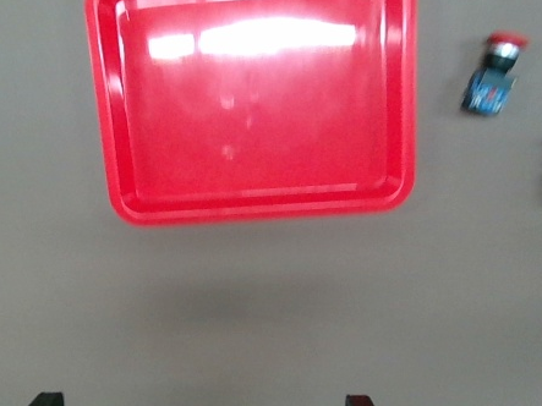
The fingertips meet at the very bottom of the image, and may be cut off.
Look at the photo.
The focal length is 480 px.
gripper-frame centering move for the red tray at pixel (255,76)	3.0 centimetres right, 19.2 centimetres up
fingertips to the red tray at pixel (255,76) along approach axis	36.6 centimetres
